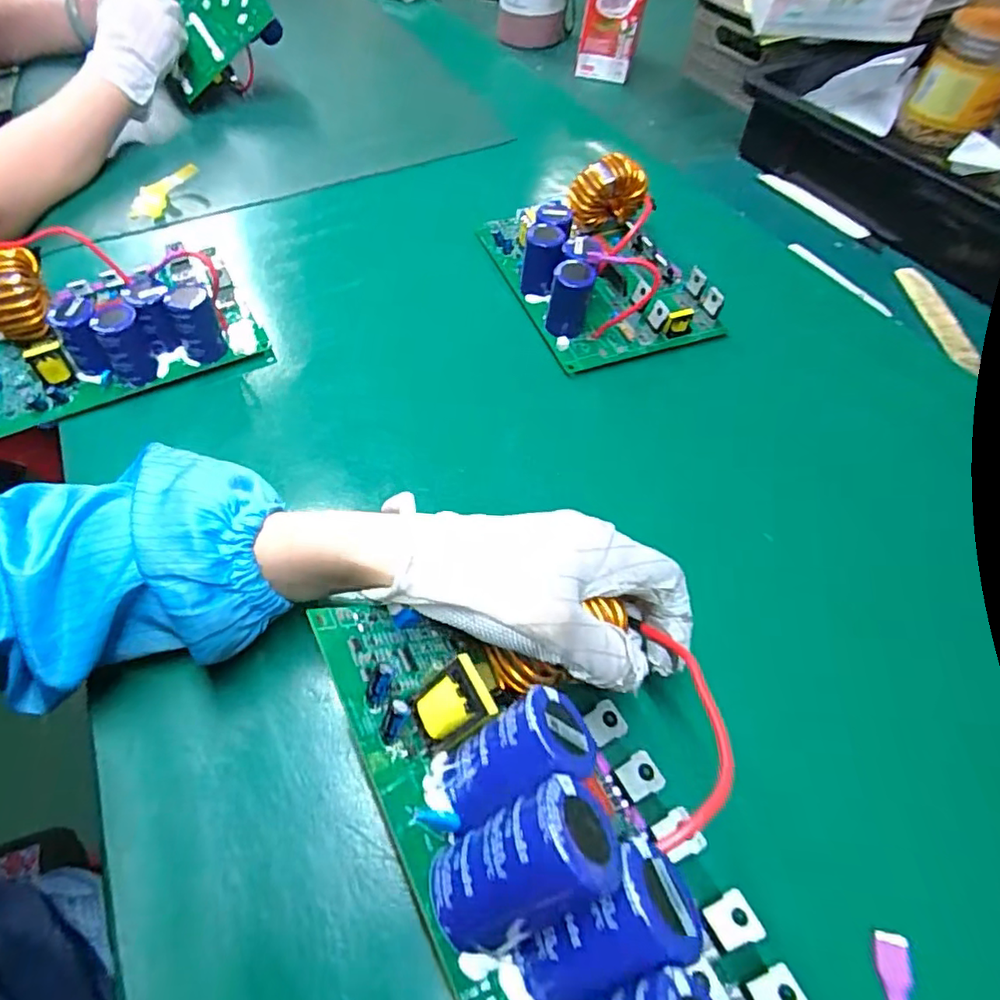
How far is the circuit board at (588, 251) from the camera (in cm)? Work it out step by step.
Edge pixels: (600, 156), (717, 339)
Actual size ≈ 17.4 cm
Size in the image = sqrt((717 - 600)^2 + (339 - 156)^2) = 217 px
Focal length ≈ 590 px
Distance = focal length * actual size / size in the image = 590 * 17.4 / 217 = 47.3 cm
